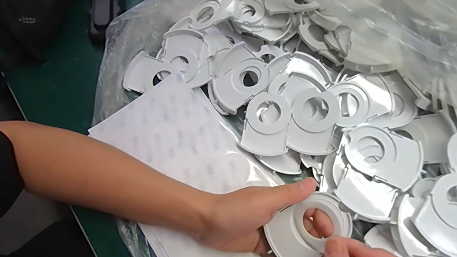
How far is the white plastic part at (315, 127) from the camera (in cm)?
32.0
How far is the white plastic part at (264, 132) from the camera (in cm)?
33.1
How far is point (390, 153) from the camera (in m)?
0.283
